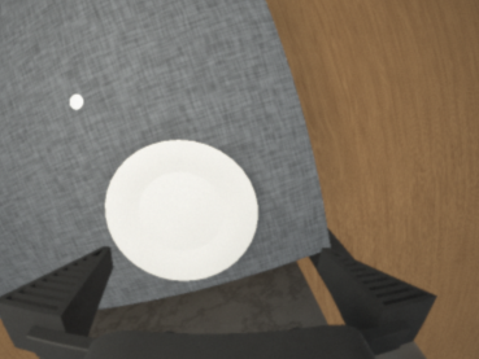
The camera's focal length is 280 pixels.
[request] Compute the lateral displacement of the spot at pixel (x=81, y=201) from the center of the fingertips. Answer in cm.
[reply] 20.3 centimetres to the left
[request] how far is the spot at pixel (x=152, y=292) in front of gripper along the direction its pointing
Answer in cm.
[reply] 29.0 centimetres
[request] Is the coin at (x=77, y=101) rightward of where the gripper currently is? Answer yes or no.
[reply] No
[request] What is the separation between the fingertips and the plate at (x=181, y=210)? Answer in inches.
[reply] 11.9 inches
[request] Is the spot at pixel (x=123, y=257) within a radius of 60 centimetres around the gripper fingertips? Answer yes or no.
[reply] Yes
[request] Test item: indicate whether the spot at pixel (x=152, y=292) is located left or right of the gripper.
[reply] Left
